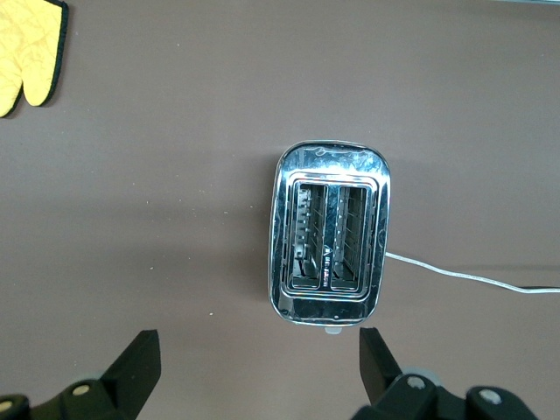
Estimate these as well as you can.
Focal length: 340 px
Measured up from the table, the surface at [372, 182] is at 17.9 centimeters.
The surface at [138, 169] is 0.0 centimeters above the table.
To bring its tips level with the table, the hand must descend 46.2 centimeters.
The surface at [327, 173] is 18.0 centimeters above the table.
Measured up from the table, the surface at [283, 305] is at 17.8 centimeters.
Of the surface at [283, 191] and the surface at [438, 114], the surface at [438, 114] is lower.
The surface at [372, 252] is 17.4 centimeters above the table.
